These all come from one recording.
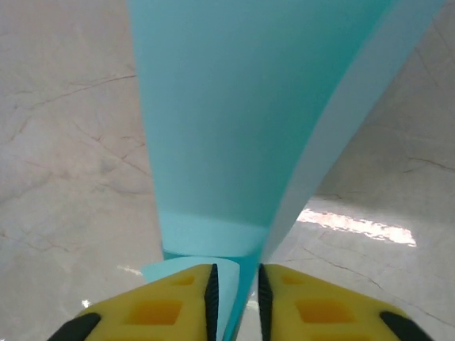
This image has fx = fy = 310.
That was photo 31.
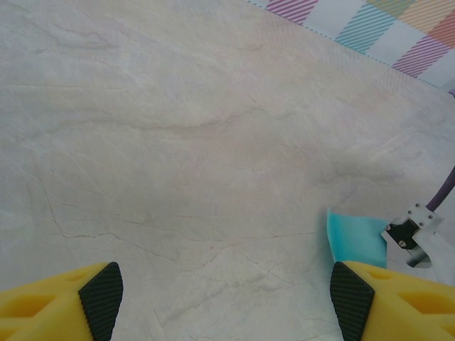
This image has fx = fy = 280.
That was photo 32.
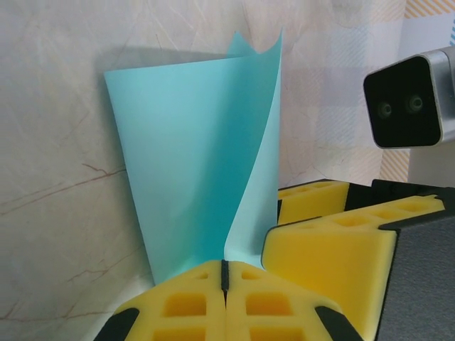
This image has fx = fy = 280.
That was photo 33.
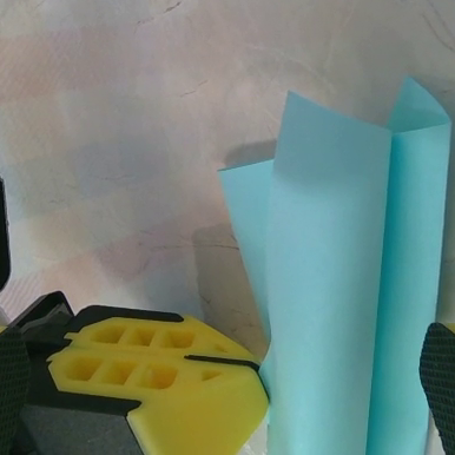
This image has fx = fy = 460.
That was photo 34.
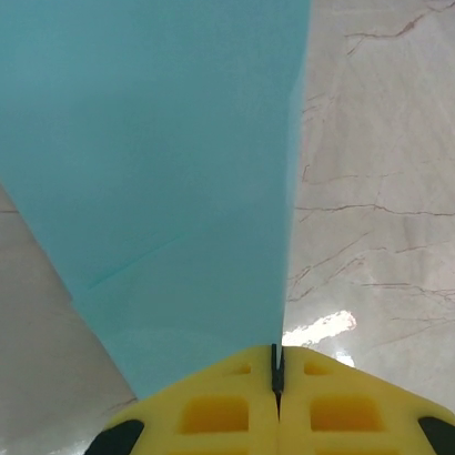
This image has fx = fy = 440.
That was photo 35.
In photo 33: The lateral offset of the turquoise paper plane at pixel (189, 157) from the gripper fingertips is 0.012 meters to the left.
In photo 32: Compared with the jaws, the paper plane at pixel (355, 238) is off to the right.
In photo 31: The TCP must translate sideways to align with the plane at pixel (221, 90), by 0.006 meters to the left.
